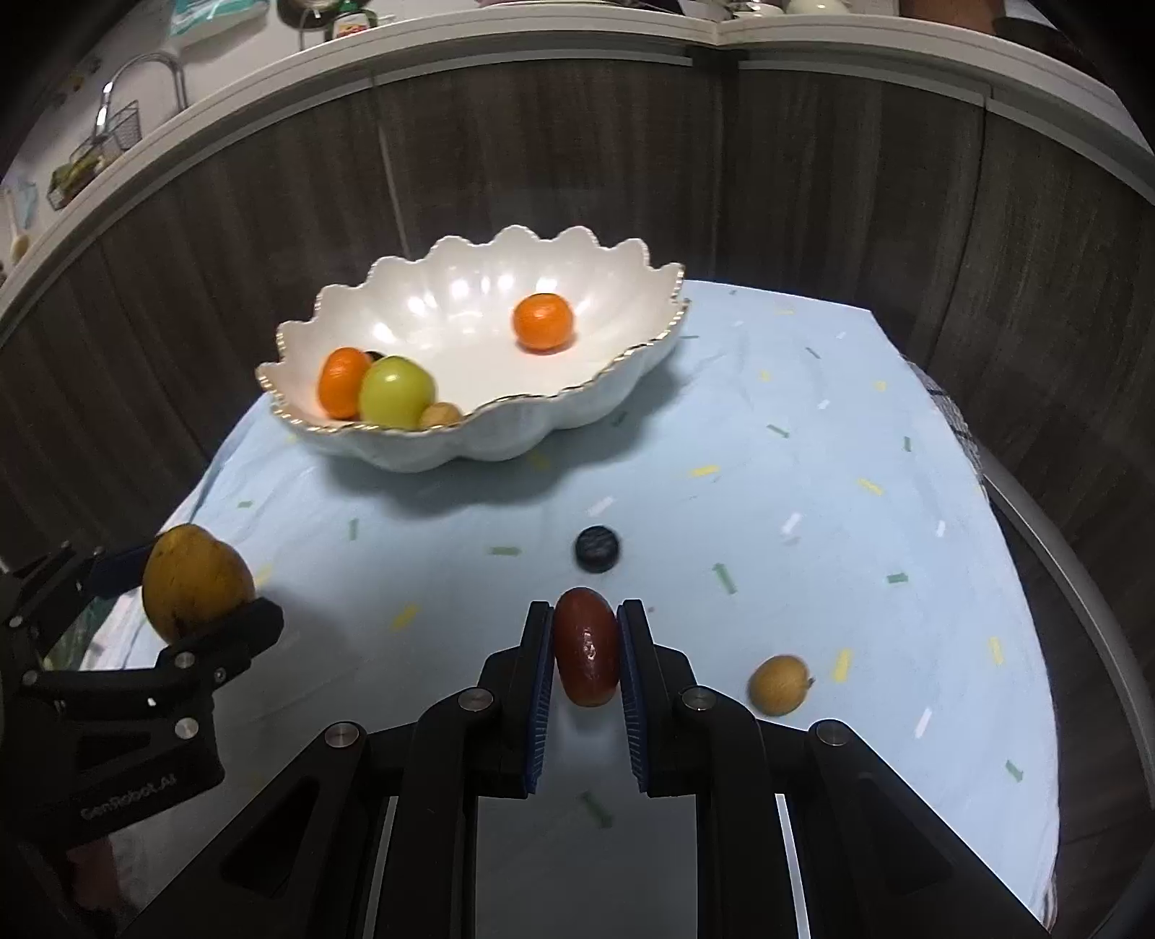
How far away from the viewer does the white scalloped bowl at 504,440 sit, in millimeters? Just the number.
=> 194
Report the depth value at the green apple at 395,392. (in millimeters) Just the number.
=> 227
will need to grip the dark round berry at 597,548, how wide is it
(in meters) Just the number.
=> 0.02
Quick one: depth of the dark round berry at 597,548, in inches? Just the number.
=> 8
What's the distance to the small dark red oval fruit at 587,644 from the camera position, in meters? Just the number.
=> 0.10
